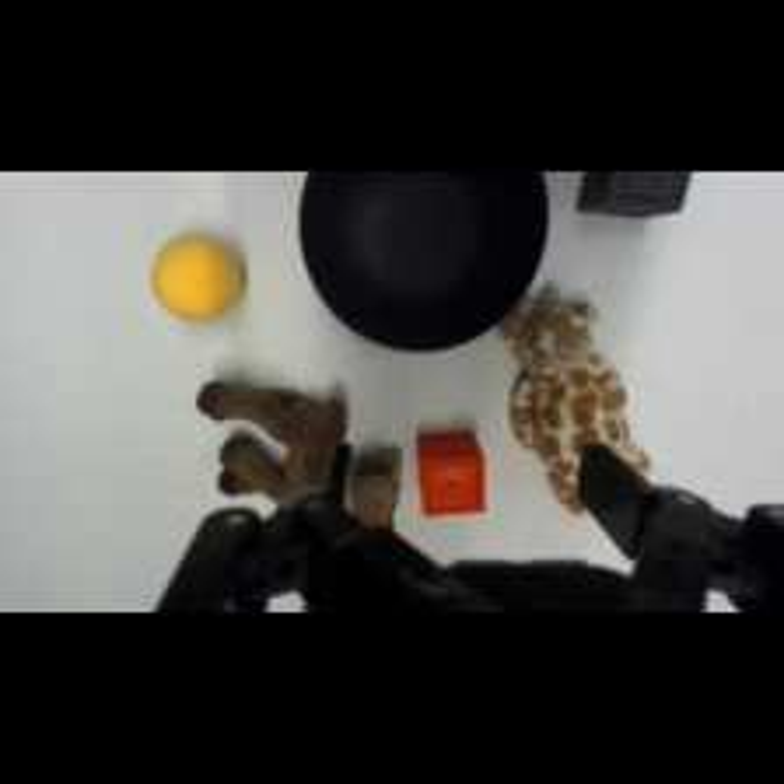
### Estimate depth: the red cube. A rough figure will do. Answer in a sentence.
I'd say 38 cm.

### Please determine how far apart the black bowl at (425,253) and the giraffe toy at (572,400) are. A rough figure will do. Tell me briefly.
Just about 18 cm.

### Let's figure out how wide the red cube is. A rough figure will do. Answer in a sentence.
I'd say 6 cm.

